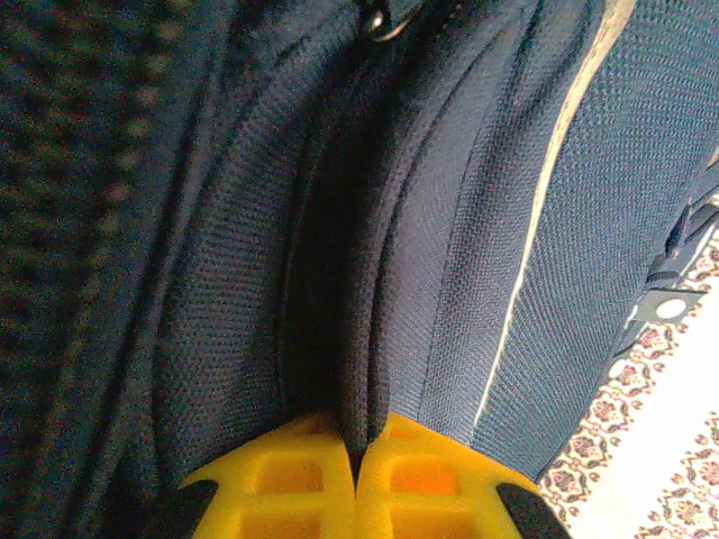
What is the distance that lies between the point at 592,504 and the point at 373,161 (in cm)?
72.7

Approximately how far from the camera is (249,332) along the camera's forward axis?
0.078 m

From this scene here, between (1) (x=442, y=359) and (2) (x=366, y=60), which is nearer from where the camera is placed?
(2) (x=366, y=60)

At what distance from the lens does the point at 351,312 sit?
76mm

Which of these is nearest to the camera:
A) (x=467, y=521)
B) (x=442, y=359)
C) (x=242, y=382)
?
(x=467, y=521)

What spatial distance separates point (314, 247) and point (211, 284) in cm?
2.0

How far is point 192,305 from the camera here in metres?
0.067

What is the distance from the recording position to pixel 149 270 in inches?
2.37

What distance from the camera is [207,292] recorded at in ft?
0.226

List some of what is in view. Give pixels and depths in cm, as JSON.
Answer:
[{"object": "bag fabric", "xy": [472, 225], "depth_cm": 9.8}]

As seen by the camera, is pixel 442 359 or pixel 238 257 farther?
pixel 442 359

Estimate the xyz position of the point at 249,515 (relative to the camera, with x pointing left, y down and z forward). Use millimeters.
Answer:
(14, 33, 59)

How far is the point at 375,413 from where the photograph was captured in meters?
0.079

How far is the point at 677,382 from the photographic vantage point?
1.912 feet

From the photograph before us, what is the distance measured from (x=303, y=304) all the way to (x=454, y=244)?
0.037 metres

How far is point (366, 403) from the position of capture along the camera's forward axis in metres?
0.079

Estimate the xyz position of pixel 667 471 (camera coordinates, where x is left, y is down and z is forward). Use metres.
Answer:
(-0.416, 0.260, 0.575)

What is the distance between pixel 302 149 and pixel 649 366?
2.264 ft
